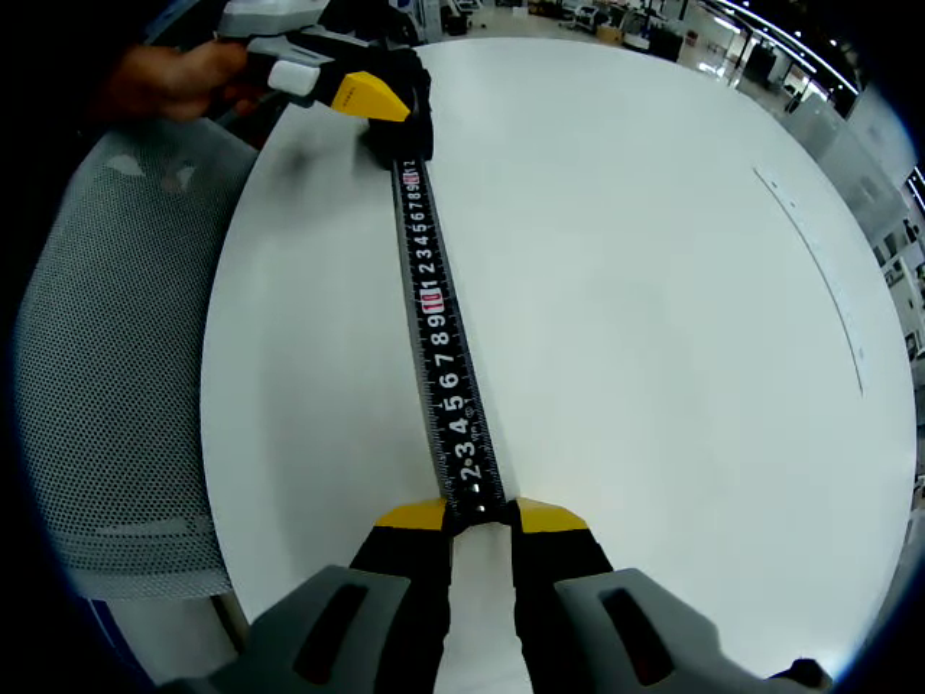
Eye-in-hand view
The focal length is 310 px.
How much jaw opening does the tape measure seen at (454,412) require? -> 25 mm
